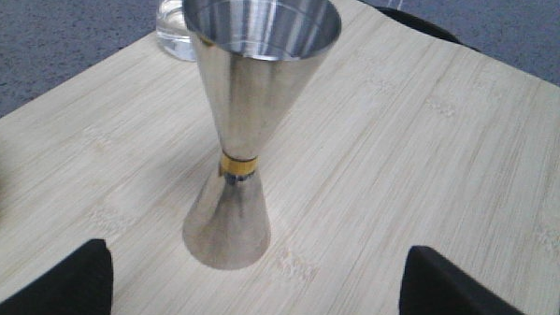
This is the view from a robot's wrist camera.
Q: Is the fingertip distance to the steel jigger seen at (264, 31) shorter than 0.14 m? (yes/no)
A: yes
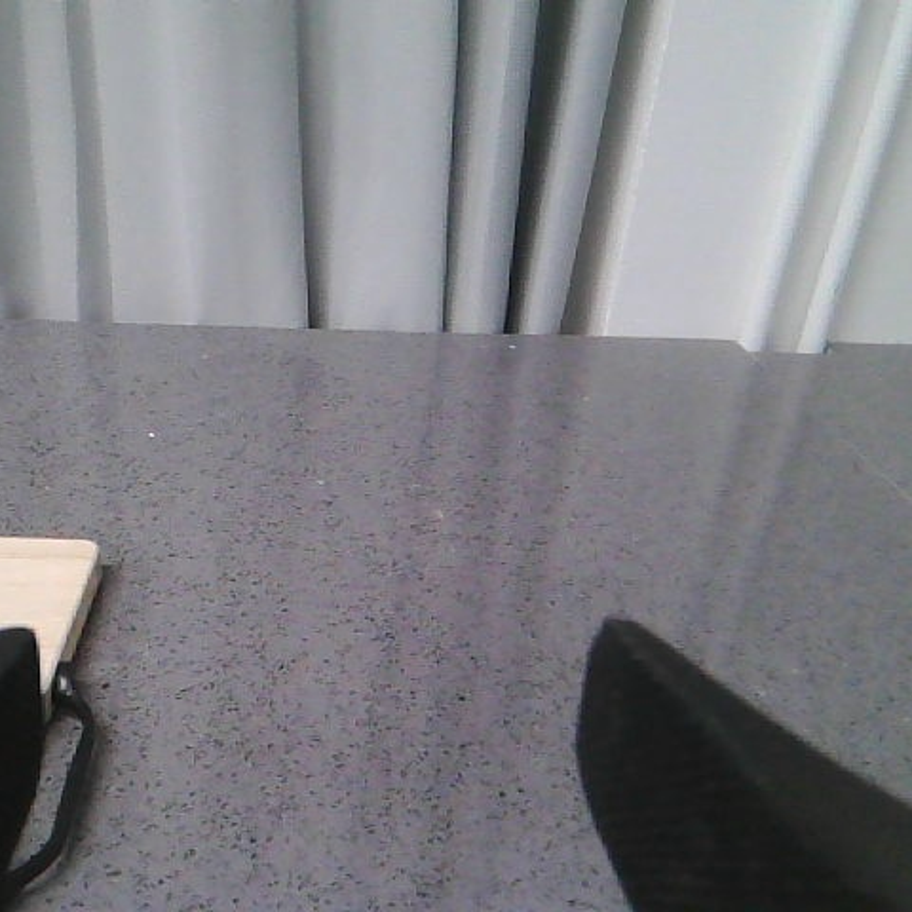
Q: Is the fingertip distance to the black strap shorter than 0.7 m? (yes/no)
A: yes
